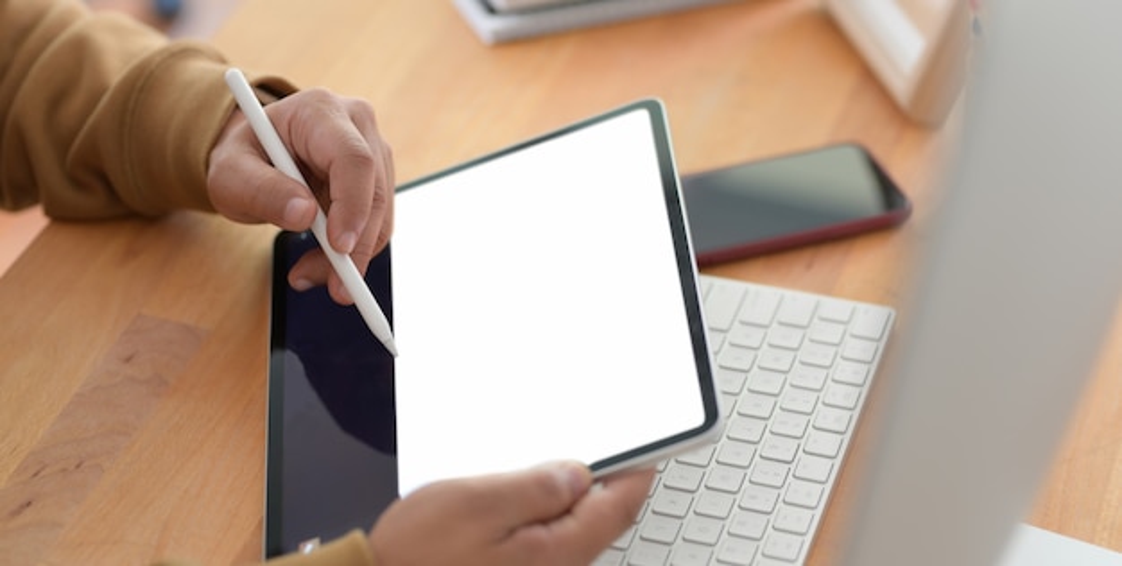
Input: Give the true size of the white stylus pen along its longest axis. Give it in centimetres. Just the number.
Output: 16.7
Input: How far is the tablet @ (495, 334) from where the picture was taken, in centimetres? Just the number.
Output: 96.9
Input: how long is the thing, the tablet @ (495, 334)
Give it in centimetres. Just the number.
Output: 24.2
